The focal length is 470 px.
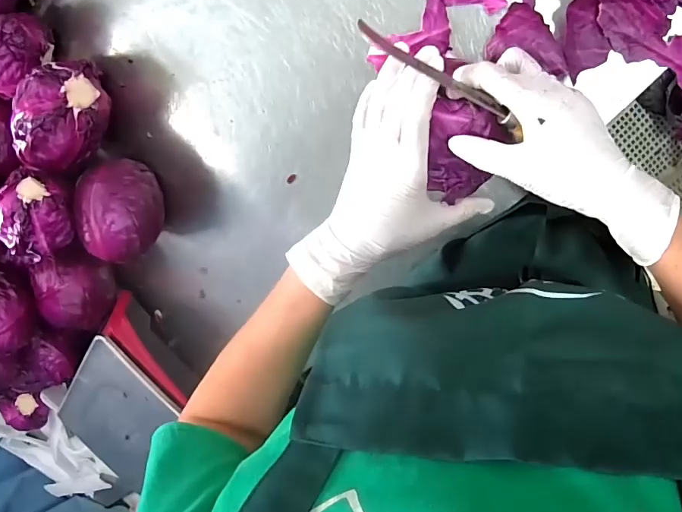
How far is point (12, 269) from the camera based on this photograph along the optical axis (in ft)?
1.585

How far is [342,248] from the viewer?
1.105ft

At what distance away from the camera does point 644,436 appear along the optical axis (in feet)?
0.571

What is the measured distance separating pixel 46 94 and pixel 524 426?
488mm

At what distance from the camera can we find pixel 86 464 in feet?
2.521

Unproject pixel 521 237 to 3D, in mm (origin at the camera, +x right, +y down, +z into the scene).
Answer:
(156, -14, 384)

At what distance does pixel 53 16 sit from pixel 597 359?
0.651 m

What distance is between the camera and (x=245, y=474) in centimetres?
21.5

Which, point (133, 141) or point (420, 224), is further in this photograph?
point (133, 141)

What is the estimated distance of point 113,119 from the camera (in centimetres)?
49.3

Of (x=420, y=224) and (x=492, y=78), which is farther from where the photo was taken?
(x=420, y=224)

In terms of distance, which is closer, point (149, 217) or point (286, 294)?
point (286, 294)

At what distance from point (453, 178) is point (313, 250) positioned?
11.7 cm

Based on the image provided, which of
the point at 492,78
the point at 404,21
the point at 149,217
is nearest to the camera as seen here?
the point at 492,78

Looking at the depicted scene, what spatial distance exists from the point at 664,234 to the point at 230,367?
31.6cm

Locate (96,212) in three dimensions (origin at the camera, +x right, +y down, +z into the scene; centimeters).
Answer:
(-24.7, -4.1, 42.4)

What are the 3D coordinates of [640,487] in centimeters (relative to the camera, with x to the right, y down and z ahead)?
(13.0, 10.5, 15.7)

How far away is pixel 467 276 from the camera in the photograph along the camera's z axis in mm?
390

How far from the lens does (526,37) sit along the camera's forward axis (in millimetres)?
332

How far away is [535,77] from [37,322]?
0.607 meters

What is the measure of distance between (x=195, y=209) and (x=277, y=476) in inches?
14.71

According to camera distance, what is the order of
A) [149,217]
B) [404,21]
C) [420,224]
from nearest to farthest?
[420,224]
[404,21]
[149,217]

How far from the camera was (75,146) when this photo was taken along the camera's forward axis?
1.387 ft
